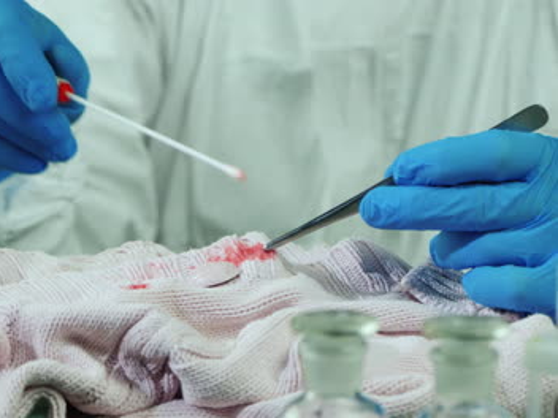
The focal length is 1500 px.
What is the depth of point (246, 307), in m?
0.547
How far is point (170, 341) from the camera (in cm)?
50.1
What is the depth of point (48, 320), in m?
0.516
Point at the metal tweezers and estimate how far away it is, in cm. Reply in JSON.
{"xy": [351, 206], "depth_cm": 60.0}
